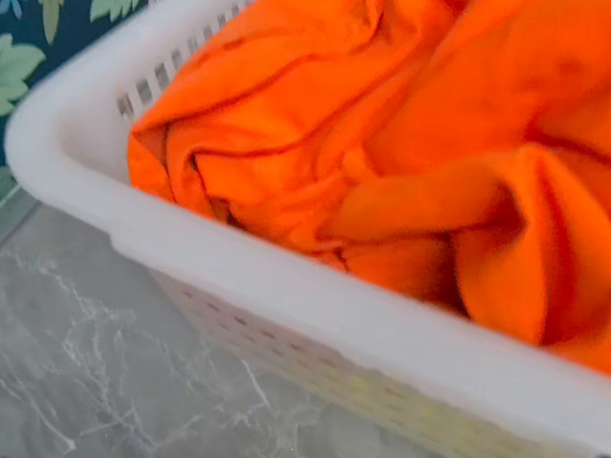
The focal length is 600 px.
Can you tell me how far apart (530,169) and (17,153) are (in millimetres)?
136

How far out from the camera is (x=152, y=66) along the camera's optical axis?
213mm

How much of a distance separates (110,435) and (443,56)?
17.1 cm

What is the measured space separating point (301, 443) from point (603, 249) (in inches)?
5.47

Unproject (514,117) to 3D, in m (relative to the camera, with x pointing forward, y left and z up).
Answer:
(0.149, -0.053, 0.027)

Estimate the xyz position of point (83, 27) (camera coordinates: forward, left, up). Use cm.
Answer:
(41.8, 16.1, 13.9)

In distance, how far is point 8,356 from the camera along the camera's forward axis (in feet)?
0.82

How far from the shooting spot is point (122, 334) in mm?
256

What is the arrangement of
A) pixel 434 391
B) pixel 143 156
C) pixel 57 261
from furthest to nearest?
pixel 57 261, pixel 143 156, pixel 434 391

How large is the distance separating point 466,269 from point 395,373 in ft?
0.10

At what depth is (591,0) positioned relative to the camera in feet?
0.43

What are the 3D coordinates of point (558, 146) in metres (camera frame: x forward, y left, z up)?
(0.135, -0.058, 0.018)

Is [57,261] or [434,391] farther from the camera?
[57,261]

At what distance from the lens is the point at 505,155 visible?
0.411 feet

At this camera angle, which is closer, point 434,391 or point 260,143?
point 434,391

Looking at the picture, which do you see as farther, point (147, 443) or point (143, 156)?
point (147, 443)

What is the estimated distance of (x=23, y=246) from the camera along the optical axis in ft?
0.96

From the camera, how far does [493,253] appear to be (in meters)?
0.13

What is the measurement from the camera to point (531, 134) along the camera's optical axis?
146mm

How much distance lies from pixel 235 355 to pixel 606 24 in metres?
0.18

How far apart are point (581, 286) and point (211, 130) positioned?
0.391 feet

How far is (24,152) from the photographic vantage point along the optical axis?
6.58 inches

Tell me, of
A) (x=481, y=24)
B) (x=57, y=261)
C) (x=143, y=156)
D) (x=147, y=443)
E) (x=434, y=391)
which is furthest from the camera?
(x=57, y=261)
